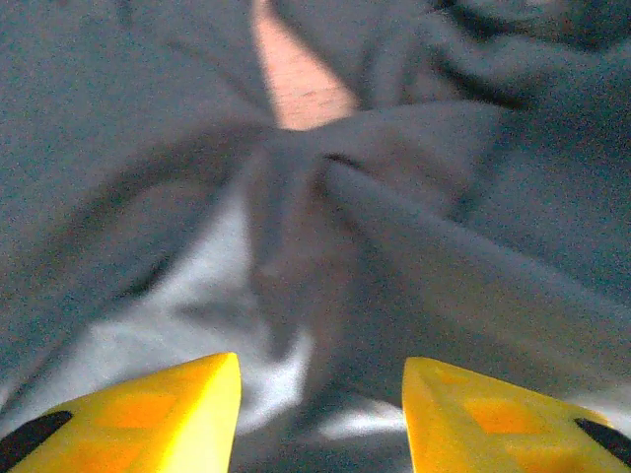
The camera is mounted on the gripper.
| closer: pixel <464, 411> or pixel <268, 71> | Pixel <464, 411> |
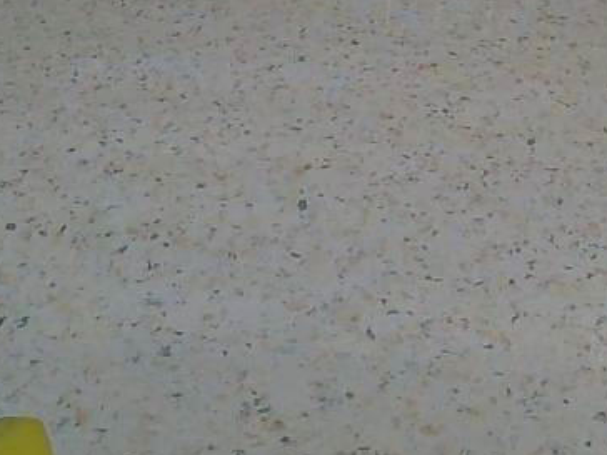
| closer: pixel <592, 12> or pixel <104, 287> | Pixel <104, 287> |
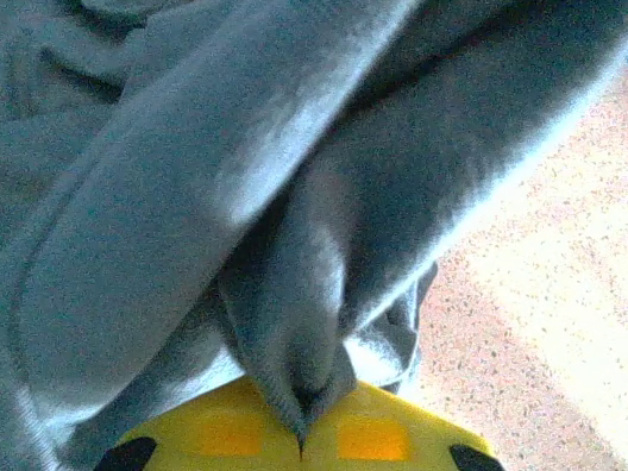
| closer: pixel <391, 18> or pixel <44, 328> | Pixel <391, 18> |
